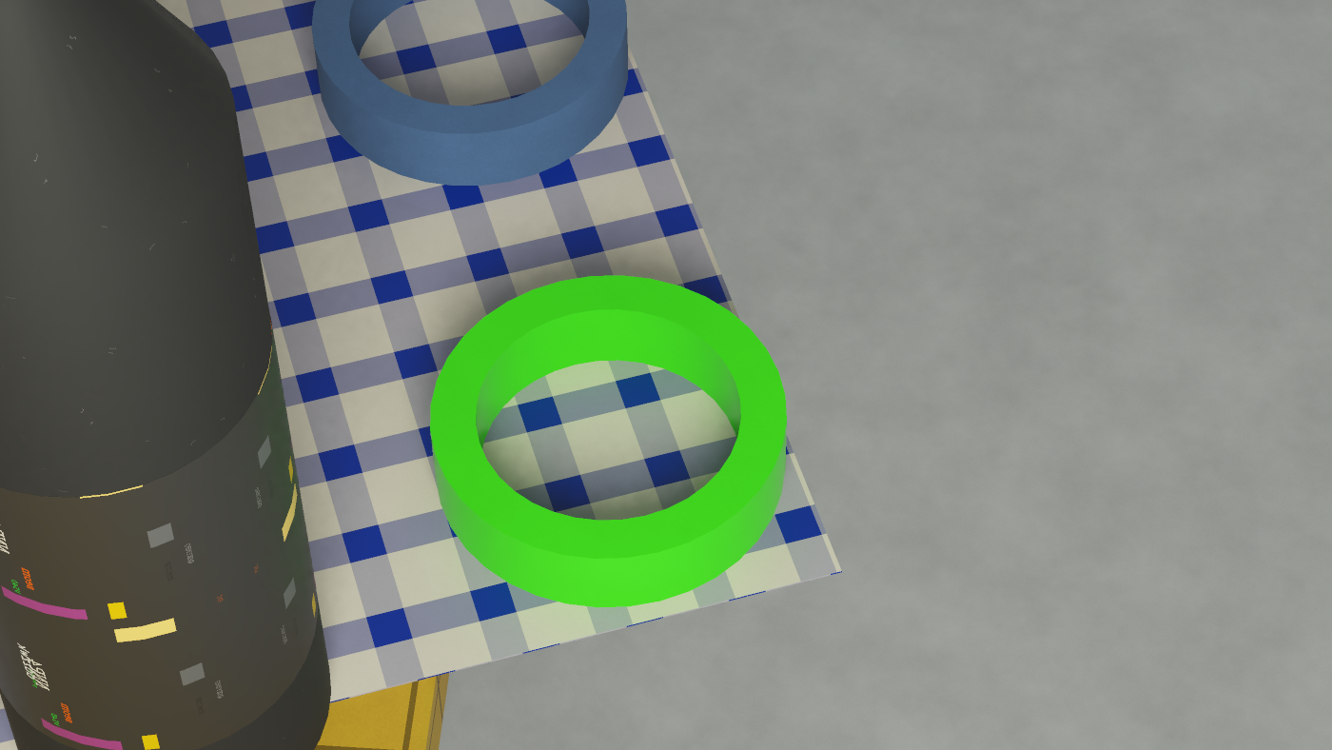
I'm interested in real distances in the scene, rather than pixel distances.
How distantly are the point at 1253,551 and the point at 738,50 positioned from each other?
538mm

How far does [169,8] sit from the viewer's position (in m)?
1.07

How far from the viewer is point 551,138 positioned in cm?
101.5

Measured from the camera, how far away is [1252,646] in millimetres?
2002

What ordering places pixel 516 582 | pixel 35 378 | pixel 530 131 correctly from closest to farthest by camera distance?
pixel 35 378
pixel 516 582
pixel 530 131

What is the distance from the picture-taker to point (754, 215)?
7.292 feet

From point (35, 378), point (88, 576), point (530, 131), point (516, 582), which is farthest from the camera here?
point (530, 131)

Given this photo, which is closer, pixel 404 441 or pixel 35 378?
pixel 35 378

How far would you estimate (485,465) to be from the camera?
36.35 inches

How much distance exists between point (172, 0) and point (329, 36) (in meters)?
0.07

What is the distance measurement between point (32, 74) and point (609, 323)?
12.24 inches

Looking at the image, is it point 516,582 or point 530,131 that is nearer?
point 516,582

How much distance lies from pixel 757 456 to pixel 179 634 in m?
0.19

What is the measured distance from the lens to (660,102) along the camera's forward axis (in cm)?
228.8

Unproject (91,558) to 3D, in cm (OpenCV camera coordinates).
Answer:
(-13.6, 4.3, 77.5)

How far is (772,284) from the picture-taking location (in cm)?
218.5

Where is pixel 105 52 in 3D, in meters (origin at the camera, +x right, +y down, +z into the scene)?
(-0.118, -0.068, 0.686)

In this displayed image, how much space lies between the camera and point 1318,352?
7.033 ft

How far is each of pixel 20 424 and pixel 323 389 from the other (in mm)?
241

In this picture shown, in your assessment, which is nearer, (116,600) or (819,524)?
(116,600)

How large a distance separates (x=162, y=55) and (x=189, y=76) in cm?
1.0

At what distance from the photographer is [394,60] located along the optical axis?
3.459ft

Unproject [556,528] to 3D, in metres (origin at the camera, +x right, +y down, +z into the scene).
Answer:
(-0.031, 0.043, 0.909)
